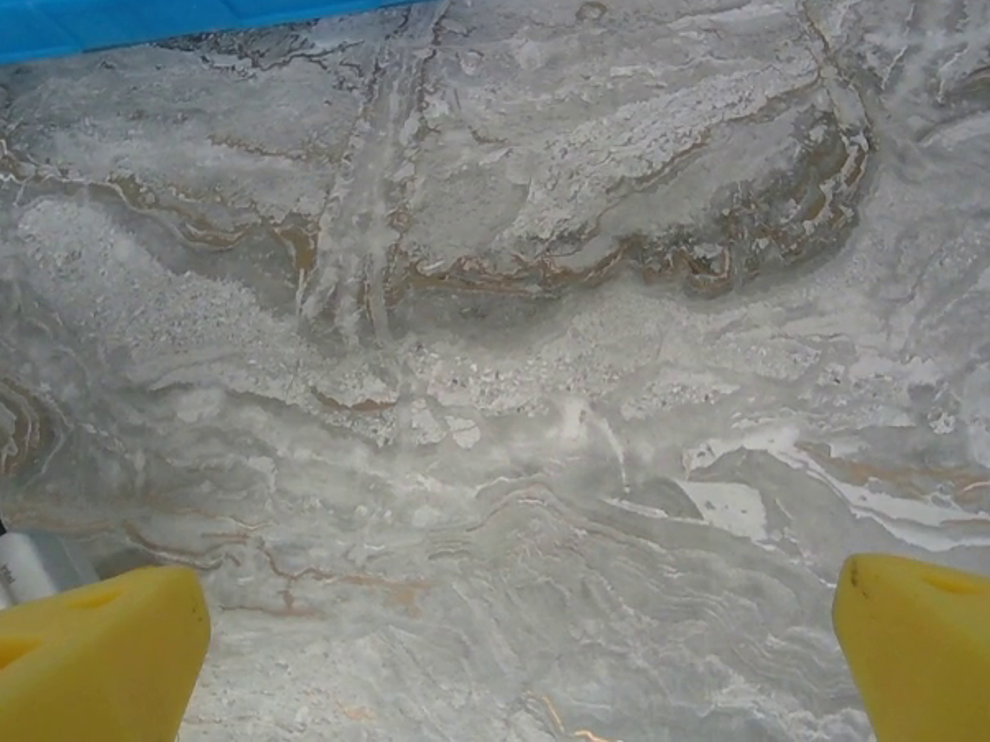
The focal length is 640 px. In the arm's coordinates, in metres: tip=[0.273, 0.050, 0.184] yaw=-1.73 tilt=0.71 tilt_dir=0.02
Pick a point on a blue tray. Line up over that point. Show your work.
Blue tray: pixel (111, 0)
Spot straight below the gripper: (586, 542)
Gap right in the image: about -0.198 m
Gap up in the image: about 0.239 m
Image right, in the arm's axes = (cos(yaw), sin(yaw)) = (cos(-1.73), sin(-1.73)) = (-0.159, -0.987)
Image up, in the arm's axes = (-sin(yaw), cos(yaw)) = (0.987, -0.159)
Move = gap right * image right + gap up * image up = -0.198 * (-0.159, -0.987) + 0.239 * (0.987, -0.159) = (0.267, 0.157) m
Goal = tip + move = (0.273, 0.050) + (0.267, 0.157) = (0.540, 0.207) m
Distance to move = sqrt(0.267^2 + 0.157^2) = 0.310 m
Lined up before moving (within 0.02 m)? 0.310 >= 0.02, so no
